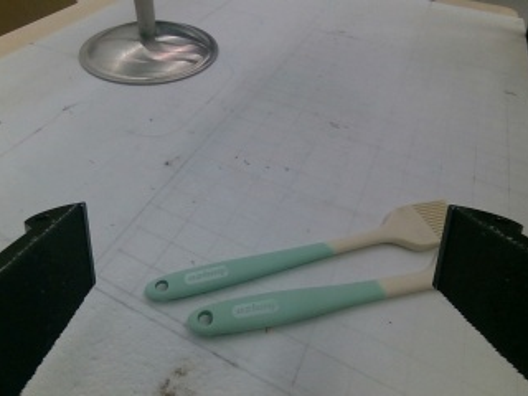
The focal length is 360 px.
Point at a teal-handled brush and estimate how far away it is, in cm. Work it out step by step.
Position in the image: (274, 309)
Endpoints: (310, 288), (315, 316)
Apparent size = sqrt((315 - 310)**2 + (316 - 288)**2) = 28 px
Physical size ~ 1.5 cm
Depth = focal length * physical size / apparent size = 360 * 1.5 / 28 = 19.3 cm
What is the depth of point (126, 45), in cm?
38.3
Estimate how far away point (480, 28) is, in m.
0.464
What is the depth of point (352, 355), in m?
0.176
